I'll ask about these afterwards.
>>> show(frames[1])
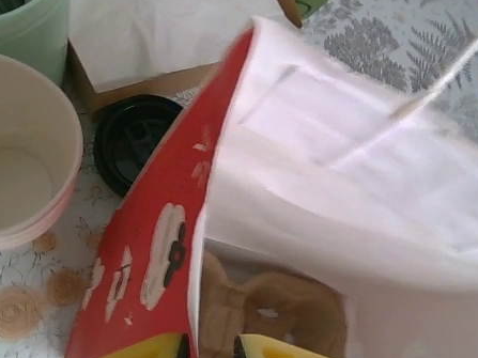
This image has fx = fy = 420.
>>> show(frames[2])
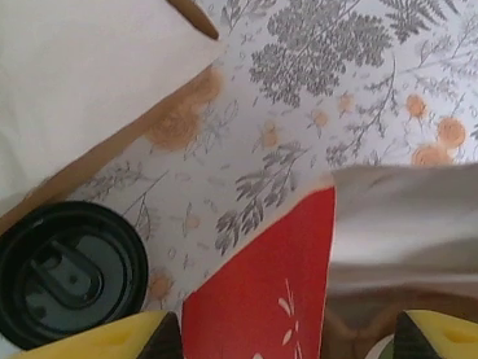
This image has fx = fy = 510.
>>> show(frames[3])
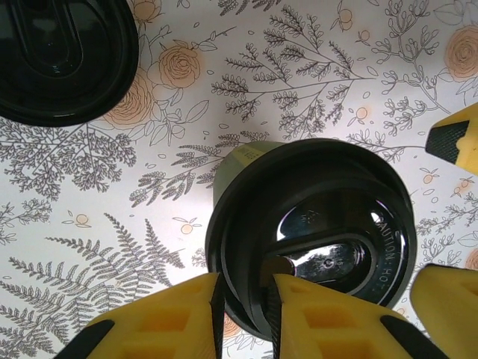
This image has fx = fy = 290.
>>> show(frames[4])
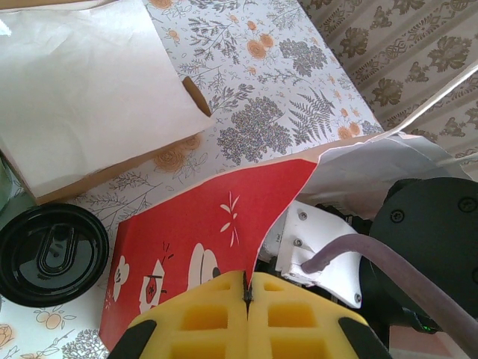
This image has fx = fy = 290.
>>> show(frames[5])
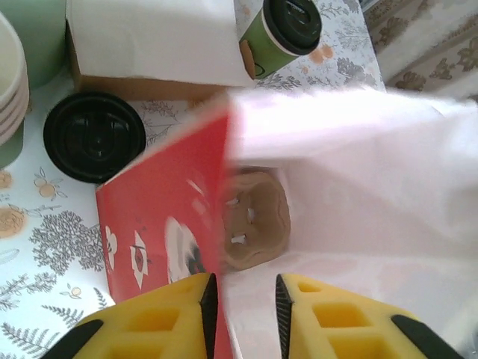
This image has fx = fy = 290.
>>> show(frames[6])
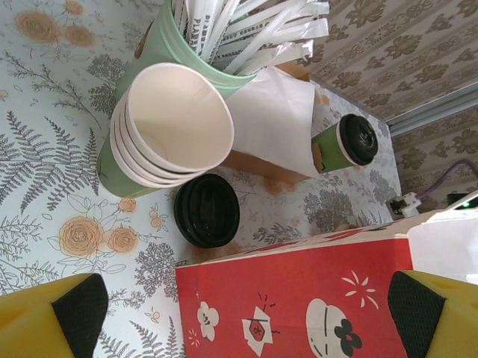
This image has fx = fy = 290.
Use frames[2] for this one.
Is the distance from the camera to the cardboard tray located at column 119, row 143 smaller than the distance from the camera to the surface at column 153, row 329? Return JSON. {"estimate": false}
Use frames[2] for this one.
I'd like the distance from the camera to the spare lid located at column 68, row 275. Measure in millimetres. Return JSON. {"estimate_mm": 321}
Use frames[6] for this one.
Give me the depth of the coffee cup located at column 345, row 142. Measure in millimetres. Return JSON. {"estimate_mm": 454}
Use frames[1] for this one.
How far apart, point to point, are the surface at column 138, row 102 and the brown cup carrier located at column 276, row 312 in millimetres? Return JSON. {"estimate_mm": 209}
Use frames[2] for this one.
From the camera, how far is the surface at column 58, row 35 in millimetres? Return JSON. {"estimate_mm": 335}
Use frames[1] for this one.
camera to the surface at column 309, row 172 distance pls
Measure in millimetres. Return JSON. {"estimate_mm": 177}
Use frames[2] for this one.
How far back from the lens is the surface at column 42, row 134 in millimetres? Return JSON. {"estimate_mm": 308}
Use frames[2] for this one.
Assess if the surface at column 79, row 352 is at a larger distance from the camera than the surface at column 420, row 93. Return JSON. {"estimate": false}
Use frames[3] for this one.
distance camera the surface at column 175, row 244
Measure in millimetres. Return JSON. {"estimate_mm": 222}
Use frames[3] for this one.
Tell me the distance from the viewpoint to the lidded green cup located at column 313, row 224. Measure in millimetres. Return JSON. {"estimate_mm": 106}
